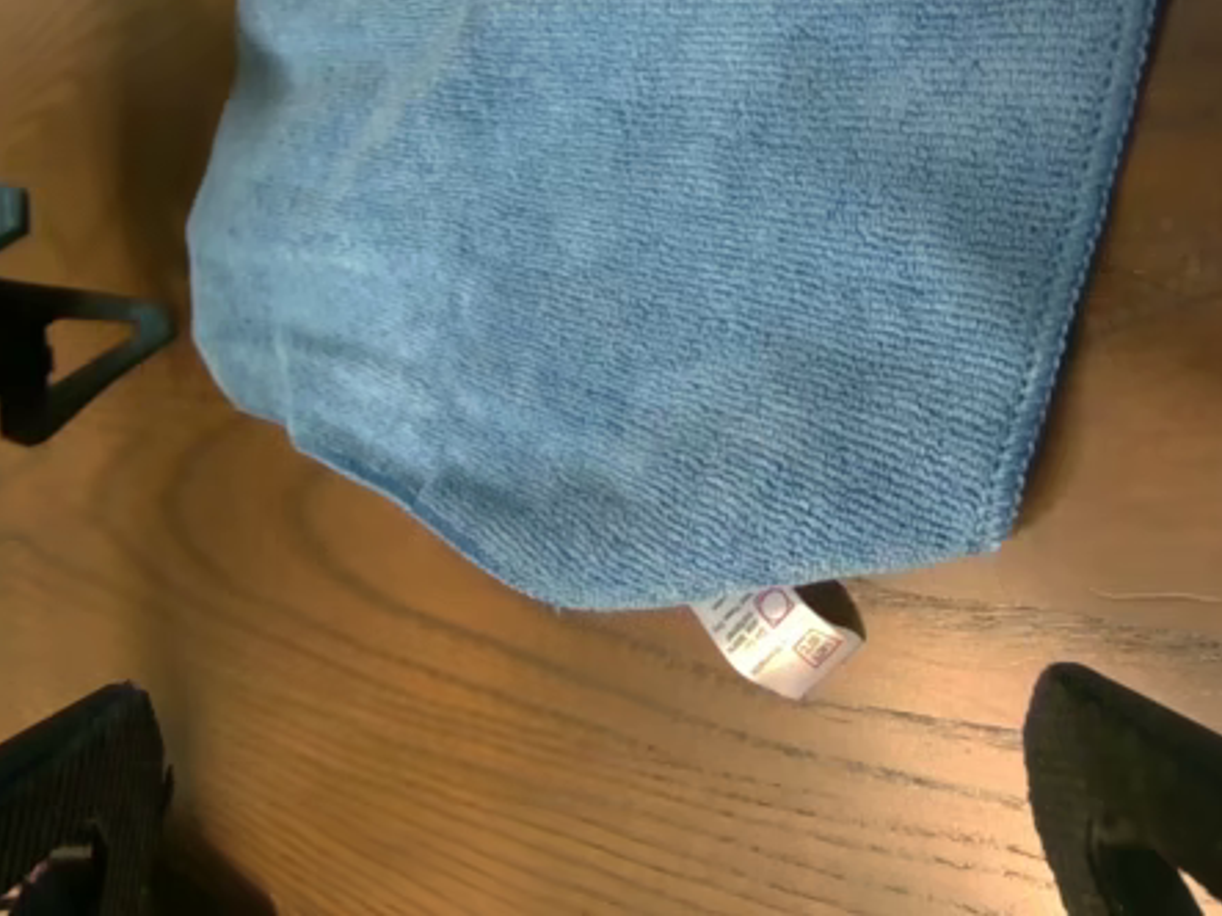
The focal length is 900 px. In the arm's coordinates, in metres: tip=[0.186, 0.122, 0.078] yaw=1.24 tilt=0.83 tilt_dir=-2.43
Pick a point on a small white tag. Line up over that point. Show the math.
Small white tag: at (782, 644)
Where the gripper would land: (922, 594)
Gap right in the picture ~ -0.024 m
Gap up in the picture ~ -0.013 m
Picture right, in the arm's axes = (cos(yaw), sin(yaw)) = (cos(1.24), sin(1.24)) = (0.325, 0.946)
Picture up, in the arm's axes = (-sin(yaw), cos(yaw)) = (-0.946, 0.325)
Move = gap right * picture right + gap up * picture up = -0.024 * (0.325, 0.946) + (-0.013) * (-0.946, 0.325) = (0.004, -0.027) m
Target = tip + move = (0.186, 0.122) + (0.004, -0.027) = (0.190, 0.095) m
Distance to move = sqrt(0.004**2 + (-0.027)**2) = 0.027 m
Lined up already (within 0.02 m)? 0.027 >= 0.02, so no
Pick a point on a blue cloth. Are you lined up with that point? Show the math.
Blue cloth: at (646, 224)
Where the gripper would land: (922, 594)
Gap right in the picture ~ -0.064 m
Gap up in the picture ~ 0.072 m
Picture right, in the arm's axes = (cos(yaw), sin(yaw)) = (cos(1.24), sin(1.24)) = (0.325, 0.946)
Picture up, in the arm's axes = (-sin(yaw), cos(yaw)) = (-0.946, 0.325)
Move = gap right * picture right + gap up * picture up = -0.064 * (0.325, 0.946) + 0.072 * (-0.946, 0.325) = (-0.089, -0.037) m
Target = tip + move = (0.186, 0.122) + (-0.089, -0.037) = (0.097, 0.085) m
Distance to move = sqrt((-0.089)**2 + (-0.037)**2) = 0.096 m
Lined up (within 0.02 m)? 0.096 >= 0.02, so no
